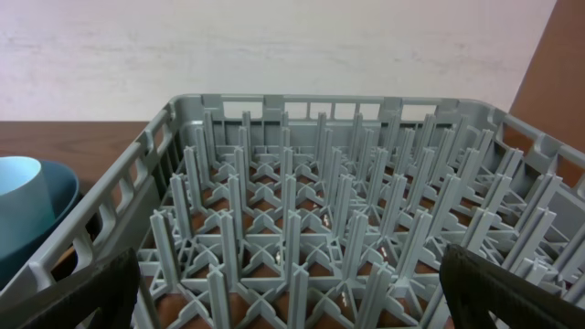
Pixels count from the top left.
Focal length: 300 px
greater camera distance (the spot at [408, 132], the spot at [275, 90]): The spot at [275, 90]
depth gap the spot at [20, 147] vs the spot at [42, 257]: 31.2 cm
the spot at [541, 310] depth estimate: 5.7 cm
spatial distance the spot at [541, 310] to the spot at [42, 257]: 23.4 cm
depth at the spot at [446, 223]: 35.2 cm
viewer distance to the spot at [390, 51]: 56.7 cm
